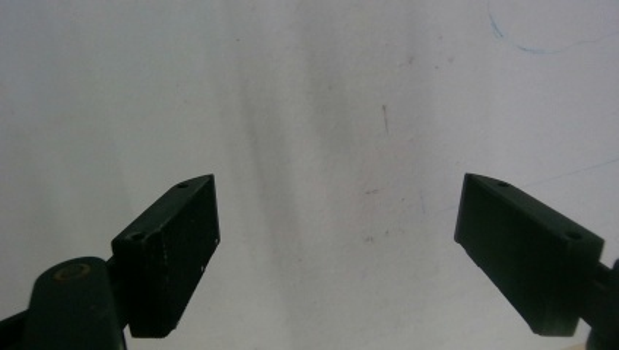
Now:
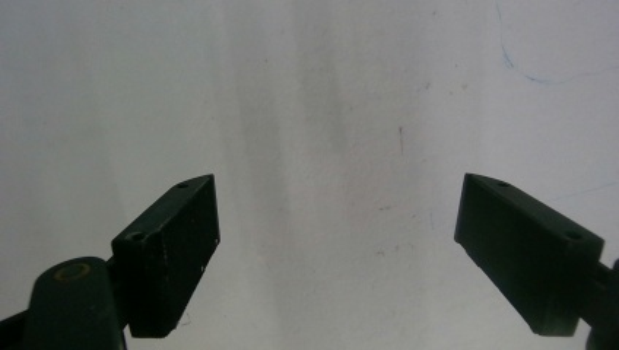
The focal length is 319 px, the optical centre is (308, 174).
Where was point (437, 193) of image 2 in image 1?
[427, 174]
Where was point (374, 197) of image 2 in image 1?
[360, 180]
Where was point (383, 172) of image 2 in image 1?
[368, 154]
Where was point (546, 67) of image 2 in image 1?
[540, 36]
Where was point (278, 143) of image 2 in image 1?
[254, 126]
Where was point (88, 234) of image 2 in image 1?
[62, 226]
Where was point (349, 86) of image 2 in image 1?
[327, 63]
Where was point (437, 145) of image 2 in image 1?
[424, 123]
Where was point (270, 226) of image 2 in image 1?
[251, 214]
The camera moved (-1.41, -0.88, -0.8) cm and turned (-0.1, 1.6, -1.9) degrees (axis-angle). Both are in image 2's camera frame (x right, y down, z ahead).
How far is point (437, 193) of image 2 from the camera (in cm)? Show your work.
In image 1: (427, 174)
Lens distortion: small
Corrected for the turn = (427, 174) rotated by (0.1, -1.6, 1.9) degrees = (417, 177)
Shift in x = 417 - 437 = -20 px
Pixels from centre = 417 - 308 = 109 px
Depth = (focal length * move right - pixels from centre * move ahead) / shift = (319 * (-1.41) - 109 * (-0.8)) / (-20) = (-449.79 - (-87.2)) / (-20) = -362.59 / (-20) = 18.1 cm
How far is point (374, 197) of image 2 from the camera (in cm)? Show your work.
In image 1: (360, 180)
Lens distortion: small
Corrected for the turn = (360, 180) rotated by (0.1, -1.6, 1.9) degrees = (351, 181)
Shift in x = 351 - 374 = -23 px
Pixels from centre = 351 - 308 = 43 px
Depth = (focal length * move right - pixels from centre * move ahead) / shift = (319 * (-1.41) - 43 * (-0.8)) / (-23) = (-449.79 - (-34.4)) / (-23) = -415.39 / (-23) = 18.1 cm
